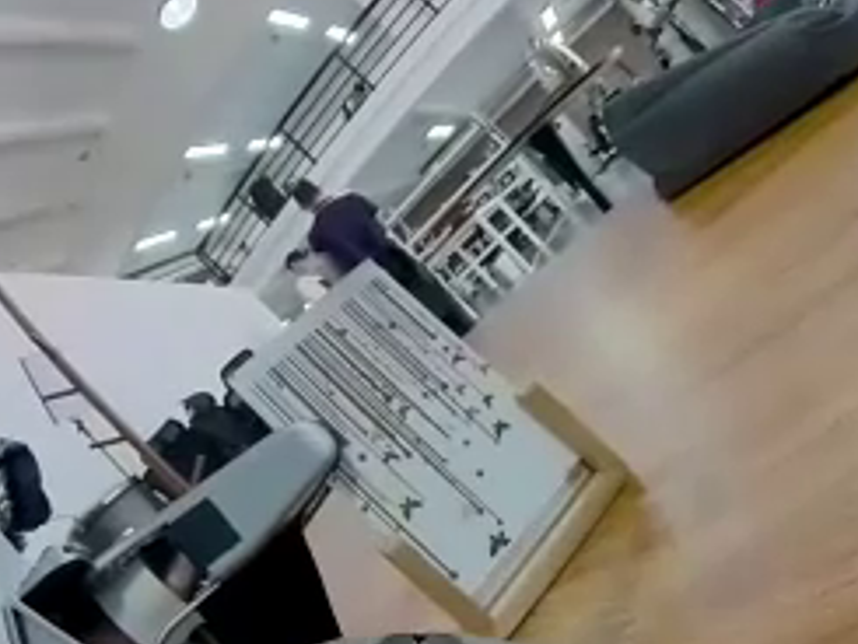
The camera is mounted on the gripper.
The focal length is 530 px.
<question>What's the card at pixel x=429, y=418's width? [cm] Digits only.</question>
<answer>8.1</answer>
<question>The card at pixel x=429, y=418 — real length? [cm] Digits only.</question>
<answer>14.5</answer>
